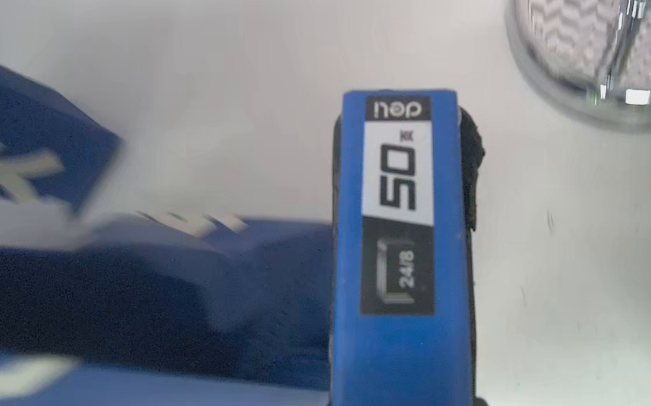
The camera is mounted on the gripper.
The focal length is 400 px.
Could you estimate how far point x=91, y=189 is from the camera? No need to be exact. Approx. 13 in.
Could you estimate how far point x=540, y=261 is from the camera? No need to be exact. Approx. 8 in.
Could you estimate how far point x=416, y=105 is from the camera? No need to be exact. Approx. 3 in.
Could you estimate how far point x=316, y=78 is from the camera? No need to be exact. Approx. 11 in.
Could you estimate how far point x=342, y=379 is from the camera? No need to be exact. Approx. 3 in.
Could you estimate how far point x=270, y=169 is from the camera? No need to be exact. Approx. 11 in.
